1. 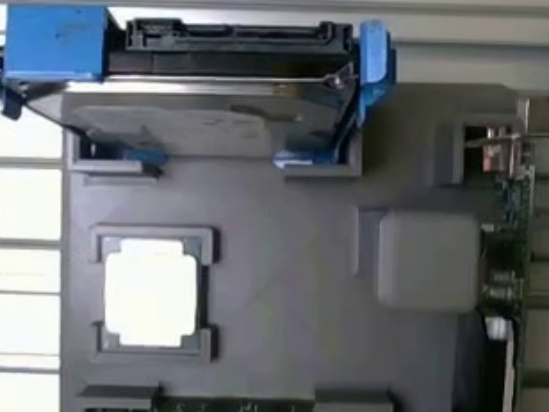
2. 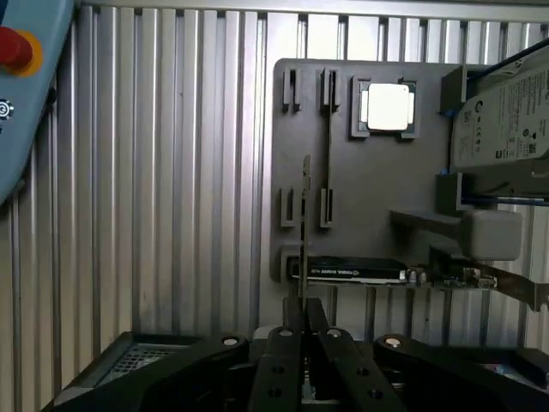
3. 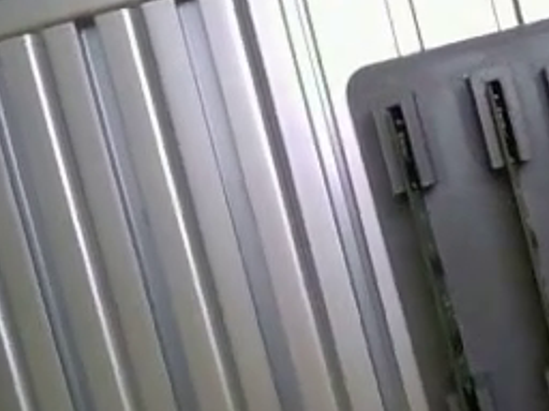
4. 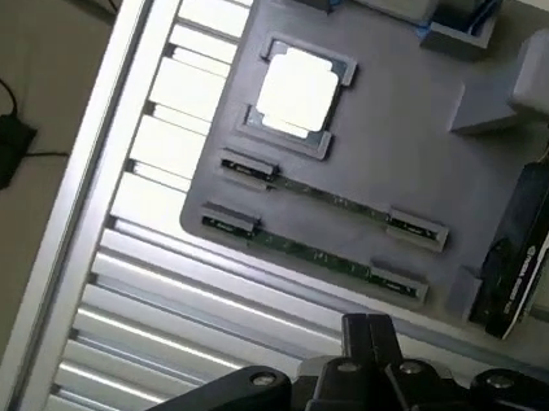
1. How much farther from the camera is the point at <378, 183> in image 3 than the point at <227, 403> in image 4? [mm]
224
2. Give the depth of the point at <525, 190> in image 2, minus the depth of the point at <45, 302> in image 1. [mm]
-114
